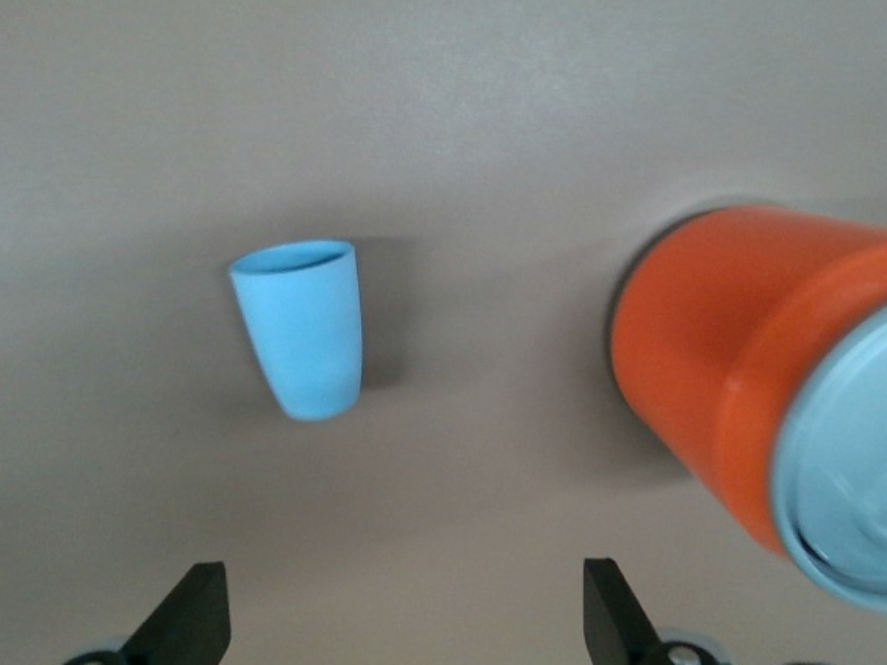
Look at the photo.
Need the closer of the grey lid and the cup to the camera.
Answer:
The grey lid.
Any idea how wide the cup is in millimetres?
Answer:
~71 millimetres.
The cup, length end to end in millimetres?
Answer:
~117 millimetres.
